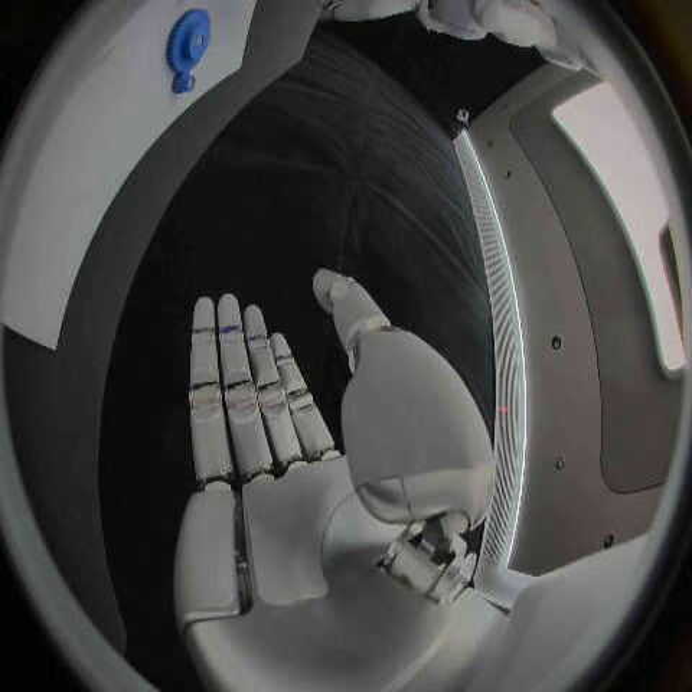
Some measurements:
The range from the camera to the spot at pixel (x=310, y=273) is 0.61 m.
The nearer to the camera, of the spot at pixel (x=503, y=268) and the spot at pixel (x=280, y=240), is the spot at pixel (x=280, y=240).
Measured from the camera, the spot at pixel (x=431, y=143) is 1.24 m away.
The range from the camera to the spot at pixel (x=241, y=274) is 0.51 m.
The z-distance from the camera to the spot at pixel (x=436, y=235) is 0.93 m.
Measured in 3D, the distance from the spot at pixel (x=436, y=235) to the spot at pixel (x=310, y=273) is 0.76 m.
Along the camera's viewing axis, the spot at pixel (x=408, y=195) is 0.90 m out.
